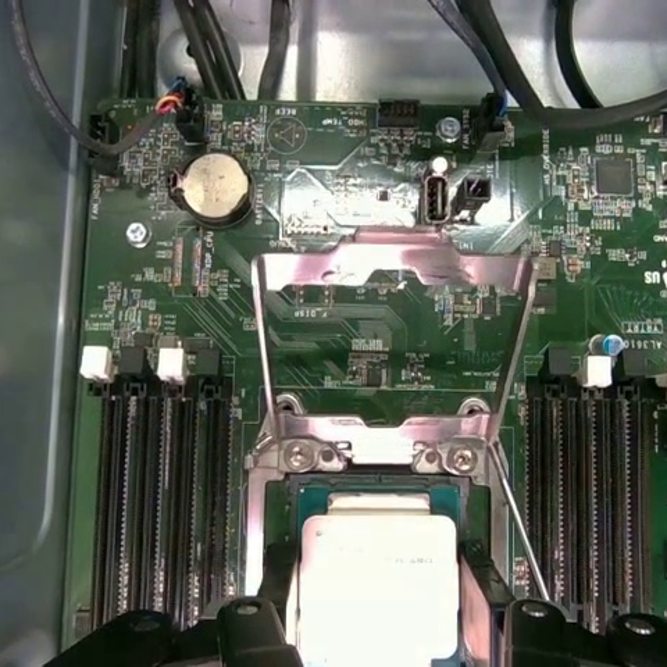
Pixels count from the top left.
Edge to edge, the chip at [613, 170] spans 0.5 inches.
